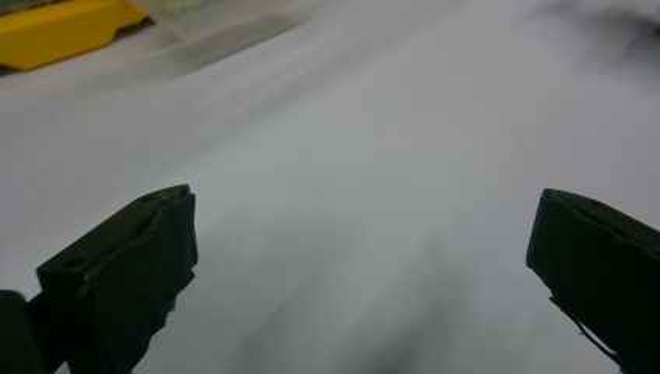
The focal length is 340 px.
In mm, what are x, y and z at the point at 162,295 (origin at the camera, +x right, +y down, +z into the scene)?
(-37, 24, 75)

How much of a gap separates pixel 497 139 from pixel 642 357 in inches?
6.14

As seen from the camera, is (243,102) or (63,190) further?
(243,102)

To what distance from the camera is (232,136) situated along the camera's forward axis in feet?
0.579

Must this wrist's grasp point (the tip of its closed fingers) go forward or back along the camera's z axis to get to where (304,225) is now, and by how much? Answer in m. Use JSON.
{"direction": "forward", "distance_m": 0.035}

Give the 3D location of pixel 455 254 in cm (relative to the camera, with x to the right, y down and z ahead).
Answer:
(5.5, 3.0, 14.7)

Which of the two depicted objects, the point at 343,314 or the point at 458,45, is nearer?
the point at 343,314

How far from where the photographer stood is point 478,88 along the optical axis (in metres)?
0.234

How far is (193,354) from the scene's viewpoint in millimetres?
111

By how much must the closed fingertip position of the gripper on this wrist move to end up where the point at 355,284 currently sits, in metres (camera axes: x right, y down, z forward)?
(0.000, 0.032, 0.020)

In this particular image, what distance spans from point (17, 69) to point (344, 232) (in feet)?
0.681

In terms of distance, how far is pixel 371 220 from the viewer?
0.153m

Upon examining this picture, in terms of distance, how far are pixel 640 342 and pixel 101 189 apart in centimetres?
18.0

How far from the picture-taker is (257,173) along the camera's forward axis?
0.162m

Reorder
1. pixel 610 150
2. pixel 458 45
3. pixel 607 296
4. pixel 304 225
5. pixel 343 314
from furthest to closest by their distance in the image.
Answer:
pixel 458 45 → pixel 610 150 → pixel 304 225 → pixel 343 314 → pixel 607 296

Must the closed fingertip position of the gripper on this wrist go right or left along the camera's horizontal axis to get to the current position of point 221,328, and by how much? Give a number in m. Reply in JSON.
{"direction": "left", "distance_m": 0.048}

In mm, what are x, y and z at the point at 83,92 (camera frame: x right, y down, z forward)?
(-135, -52, 185)

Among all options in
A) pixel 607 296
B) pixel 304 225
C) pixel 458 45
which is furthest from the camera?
pixel 458 45

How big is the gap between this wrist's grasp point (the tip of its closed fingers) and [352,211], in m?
0.043

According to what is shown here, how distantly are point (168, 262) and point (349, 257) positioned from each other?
7.8cm

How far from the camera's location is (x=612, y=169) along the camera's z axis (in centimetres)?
19.6

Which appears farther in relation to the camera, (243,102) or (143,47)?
(143,47)

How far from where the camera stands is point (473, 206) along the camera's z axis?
0.166m

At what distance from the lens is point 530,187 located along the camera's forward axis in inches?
7.01

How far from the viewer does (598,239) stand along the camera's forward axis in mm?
68

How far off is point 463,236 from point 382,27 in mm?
196

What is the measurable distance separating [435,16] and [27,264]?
0.326m
